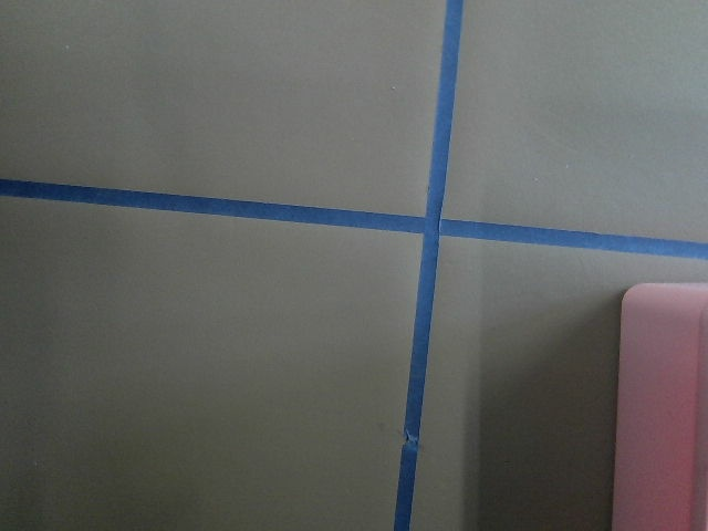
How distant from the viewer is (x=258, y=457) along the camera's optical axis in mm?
321

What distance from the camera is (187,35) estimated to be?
30.2 cm

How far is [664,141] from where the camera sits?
0.993 ft

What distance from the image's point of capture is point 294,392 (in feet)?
1.043

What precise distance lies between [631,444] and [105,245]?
0.330 meters

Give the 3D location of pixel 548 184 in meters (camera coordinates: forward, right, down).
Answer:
(0.306, 0.115, -0.050)

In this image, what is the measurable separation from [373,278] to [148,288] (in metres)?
0.137

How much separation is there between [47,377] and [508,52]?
342mm

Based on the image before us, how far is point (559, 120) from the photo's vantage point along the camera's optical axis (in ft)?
0.993

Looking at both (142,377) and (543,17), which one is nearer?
(543,17)

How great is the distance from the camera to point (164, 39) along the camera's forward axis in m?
0.302

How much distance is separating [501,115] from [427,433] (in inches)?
7.76

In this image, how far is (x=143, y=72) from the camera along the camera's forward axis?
30.4cm

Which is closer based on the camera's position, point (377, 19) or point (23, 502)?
point (377, 19)

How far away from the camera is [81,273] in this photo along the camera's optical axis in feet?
1.031

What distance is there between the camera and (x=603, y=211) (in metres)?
0.307

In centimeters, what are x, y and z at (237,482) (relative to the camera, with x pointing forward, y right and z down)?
(32.3, -7.3, 13.4)

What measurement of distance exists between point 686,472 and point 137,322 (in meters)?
0.303

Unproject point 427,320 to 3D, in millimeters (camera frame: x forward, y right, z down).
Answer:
(313, 44, 32)

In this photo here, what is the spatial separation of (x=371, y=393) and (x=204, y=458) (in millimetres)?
112
